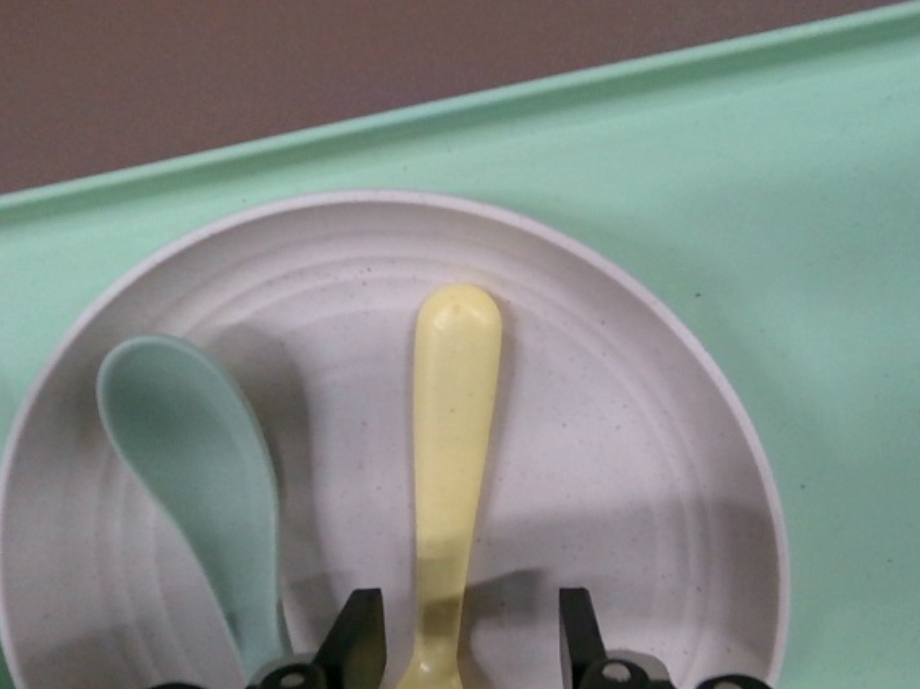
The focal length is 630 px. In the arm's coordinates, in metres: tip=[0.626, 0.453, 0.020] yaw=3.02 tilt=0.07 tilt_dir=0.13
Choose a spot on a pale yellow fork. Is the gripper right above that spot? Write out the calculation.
Pale yellow fork: pixel (451, 437)
Spot straight below the gripper: (476, 597)
Offset right in the picture ~ -0.004 m
Offset up in the picture ~ 0.048 m
Picture right, in the arm's axes = (cos(yaw), sin(yaw)) = (cos(3.02), sin(3.02)) = (-0.993, 0.121)
Picture up, in the arm's axes = (-sin(yaw), cos(yaw)) = (-0.121, -0.993)
Move = offset right * picture right + offset up * picture up = -0.004 * (-0.993, 0.121) + 0.048 * (-0.121, -0.993) = (-0.002, -0.048) m
Goal = tip + move = (0.626, 0.453) + (-0.002, -0.048) = (0.624, 0.405) m
Length of the move = sqrt((-0.002)**2 + (-0.048)**2) = 0.048 m
Lined up (within 0.02 m)? 0.048 >= 0.02, so no
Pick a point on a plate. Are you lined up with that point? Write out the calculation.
Plate: pixel (637, 437)
Spot straight below the gripper: (476, 597)
Offset right in the picture ~ 0.045 m
Offset up in the picture ~ 0.046 m
Picture right, in the arm's axes = (cos(yaw), sin(yaw)) = (cos(3.02), sin(3.02)) = (-0.993, 0.121)
Picture up, in the arm's axes = (-sin(yaw), cos(yaw)) = (-0.121, -0.993)
Move = offset right * picture right + offset up * picture up = 0.045 * (-0.993, 0.121) + 0.046 * (-0.121, -0.993) = (-0.050, -0.040) m
Goal = tip + move = (0.626, 0.453) + (-0.050, -0.040) = (0.576, 0.413) m
Length of the move = sqrt((-0.050)**2 + (-0.040)**2) = 0.064 m
Lined up (within 0.02 m)? 0.064 >= 0.02, so no
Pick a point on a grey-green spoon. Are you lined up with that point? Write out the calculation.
Grey-green spoon: pixel (194, 468)
Spot straight below the gripper: (476, 597)
Offset right in the picture ~ -0.068 m
Offset up in the picture ~ 0.041 m
Picture right, in the arm's axes = (cos(yaw), sin(yaw)) = (cos(3.02), sin(3.02)) = (-0.993, 0.121)
Picture up, in the arm's axes = (-sin(yaw), cos(yaw)) = (-0.121, -0.993)
Move = offset right * picture right + offset up * picture up = -0.068 * (-0.993, 0.121) + 0.041 * (-0.121, -0.993) = (0.063, -0.049) m
Goal = tip + move = (0.626, 0.453) + (0.063, -0.049) = (0.689, 0.404) m
Length of the move = sqrt(0.063**2 + (-0.049)**2) = 0.080 m
Lined up (within 0.02 m)? 0.080 >= 0.02, so no
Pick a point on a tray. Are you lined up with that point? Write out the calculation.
Tray: pixel (865, 241)
Spot straight below the gripper: (476, 597)
Offset right in the picture ~ 0.104 m
Offset up in the picture ~ 0.096 m
Picture right, in the arm's axes = (cos(yaw), sin(yaw)) = (cos(3.02), sin(3.02)) = (-0.993, 0.121)
Picture up, in the arm's axes = (-sin(yaw), cos(yaw)) = (-0.121, -0.993)
Move = offset right * picture right + offset up * picture up = 0.104 * (-0.993, 0.121) + 0.096 * (-0.121, -0.993) = (-0.115, -0.083) m
Goal = tip + move = (0.626, 0.453) + (-0.115, -0.083) = (0.511, 0.370) m
Length of the move = sqrt((-0.115)**2 + (-0.083)**2) = 0.142 m
Lined up (within 0.02 m)? 0.142 >= 0.02, so no
